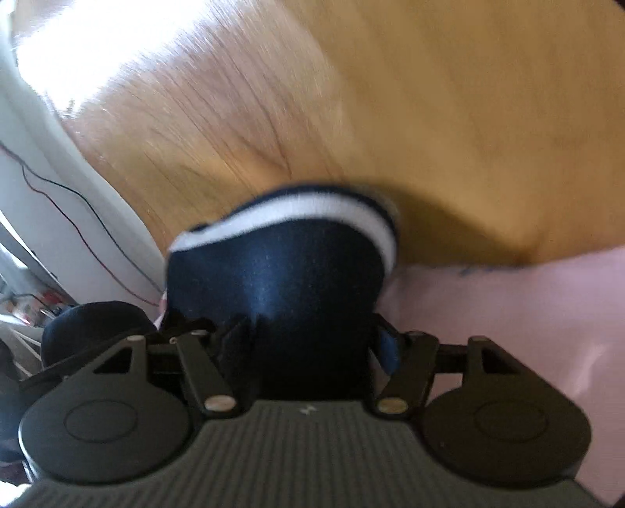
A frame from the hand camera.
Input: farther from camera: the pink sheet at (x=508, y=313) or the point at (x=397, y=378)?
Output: pink sheet at (x=508, y=313)
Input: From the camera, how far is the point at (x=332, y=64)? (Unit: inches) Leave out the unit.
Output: 5.8
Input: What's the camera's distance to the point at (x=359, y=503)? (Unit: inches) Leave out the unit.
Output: 1.3
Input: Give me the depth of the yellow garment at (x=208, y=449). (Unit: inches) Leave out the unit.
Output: yellow garment not visible
